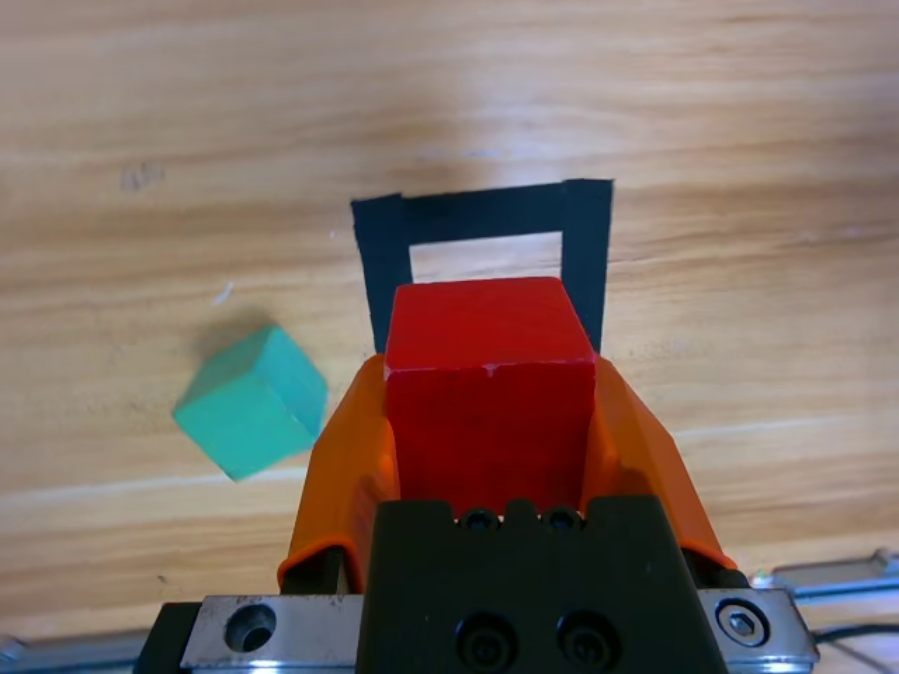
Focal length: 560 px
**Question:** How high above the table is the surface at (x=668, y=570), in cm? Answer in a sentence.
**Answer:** Its height is 17.0 cm.

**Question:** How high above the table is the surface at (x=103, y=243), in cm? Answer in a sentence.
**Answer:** Its height is 0.0 cm.

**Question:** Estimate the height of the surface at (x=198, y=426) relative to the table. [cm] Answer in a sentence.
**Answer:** It's 4.0 cm up.

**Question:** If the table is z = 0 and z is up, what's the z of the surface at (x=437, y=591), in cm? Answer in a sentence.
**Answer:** Its height is 17.0 cm.

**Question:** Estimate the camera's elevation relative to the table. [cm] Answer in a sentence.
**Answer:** The camera is at 21.5 cm.

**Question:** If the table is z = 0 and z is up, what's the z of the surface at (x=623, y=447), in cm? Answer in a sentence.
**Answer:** Its height is 13.7 cm.

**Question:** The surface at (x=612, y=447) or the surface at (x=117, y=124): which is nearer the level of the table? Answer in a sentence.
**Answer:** The surface at (x=117, y=124) is lower.

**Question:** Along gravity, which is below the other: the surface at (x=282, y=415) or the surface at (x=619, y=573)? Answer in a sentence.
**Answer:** The surface at (x=282, y=415) is lower.

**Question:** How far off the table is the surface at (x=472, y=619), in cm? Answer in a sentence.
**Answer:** Its height is 17.4 cm.

